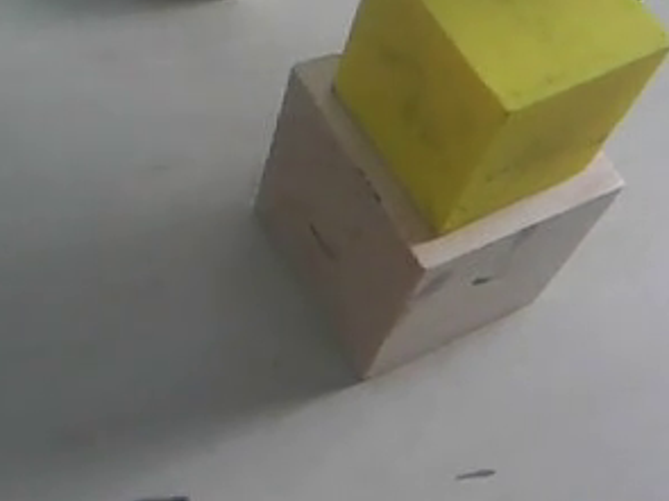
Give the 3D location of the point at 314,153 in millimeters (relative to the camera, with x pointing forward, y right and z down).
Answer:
(349, -6, -30)

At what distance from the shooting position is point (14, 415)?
0.350 m

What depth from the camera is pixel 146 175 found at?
1.337 ft

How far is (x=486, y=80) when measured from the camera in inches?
10.87

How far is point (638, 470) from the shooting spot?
0.384 m

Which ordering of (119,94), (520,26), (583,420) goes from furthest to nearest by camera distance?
1. (119,94)
2. (583,420)
3. (520,26)

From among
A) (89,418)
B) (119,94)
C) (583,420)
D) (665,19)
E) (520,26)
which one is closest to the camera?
(520,26)

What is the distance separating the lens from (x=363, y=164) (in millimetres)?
329

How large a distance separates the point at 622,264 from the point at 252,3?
182mm

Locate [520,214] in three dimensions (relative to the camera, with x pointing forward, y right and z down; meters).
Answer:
(0.331, 0.056, -0.011)

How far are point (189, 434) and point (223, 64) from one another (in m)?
0.156

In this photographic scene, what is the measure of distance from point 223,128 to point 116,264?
72 millimetres

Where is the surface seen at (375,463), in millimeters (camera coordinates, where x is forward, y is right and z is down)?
(366, 13, 70)

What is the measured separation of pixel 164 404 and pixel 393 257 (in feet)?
0.304

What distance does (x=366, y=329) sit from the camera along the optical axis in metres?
0.364

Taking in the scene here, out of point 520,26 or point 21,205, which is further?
point 21,205

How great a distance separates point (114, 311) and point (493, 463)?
5.41 inches

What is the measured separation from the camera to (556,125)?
0.296 m

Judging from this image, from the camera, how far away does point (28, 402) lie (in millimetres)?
353

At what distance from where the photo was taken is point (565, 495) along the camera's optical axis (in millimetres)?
373

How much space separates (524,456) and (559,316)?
0.197 feet

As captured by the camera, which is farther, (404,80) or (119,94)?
(119,94)

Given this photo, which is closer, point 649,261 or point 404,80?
point 404,80
